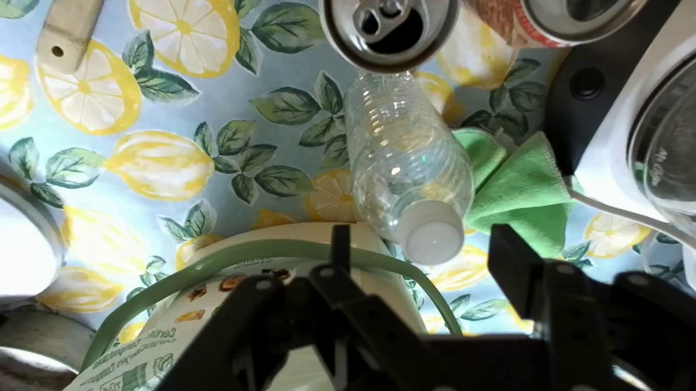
Could you estimate how far the white cap seen at (x=428, y=237) is from the camera in meters?
Answer:
Approximately 0.167 m
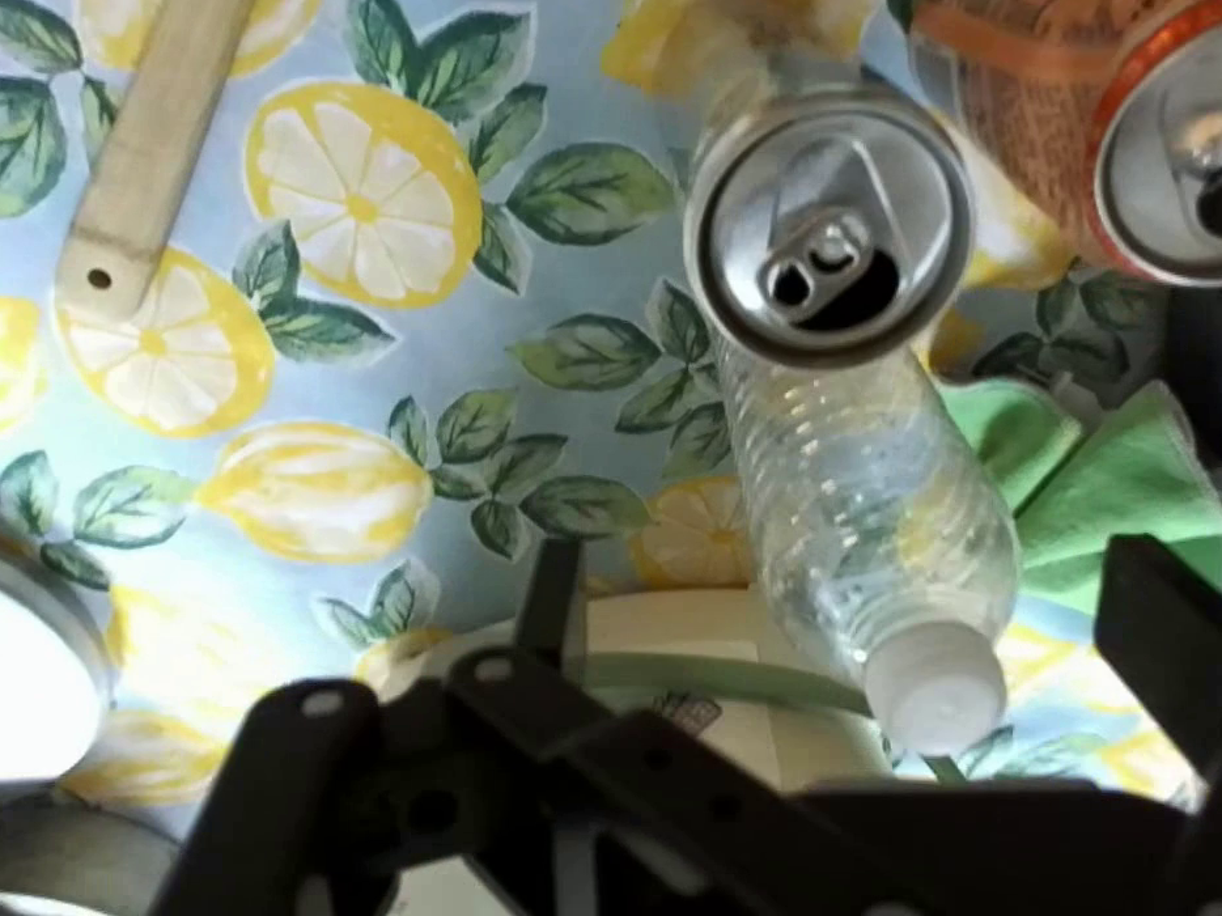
Could you estimate how far the copper can seen at (x=1176, y=100) is from the camera in meters?
Answer:
Approximately 0.177 m
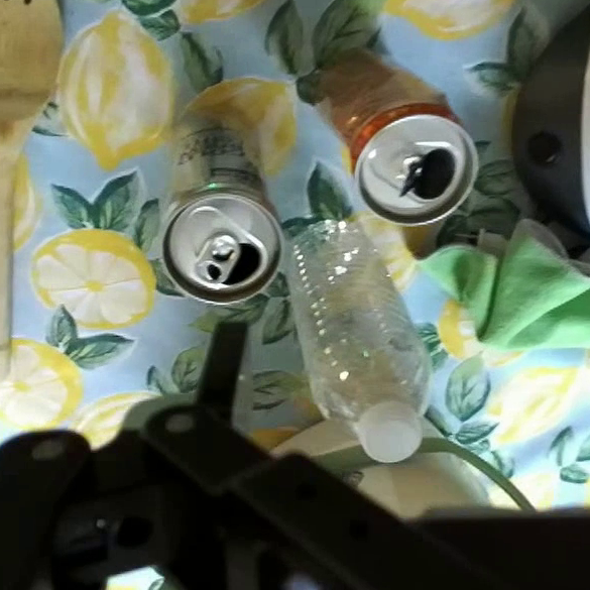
Could you estimate how far the spatula seen at (x=2, y=25) is from the camera in meters?
Answer:
Approximately 0.407 m
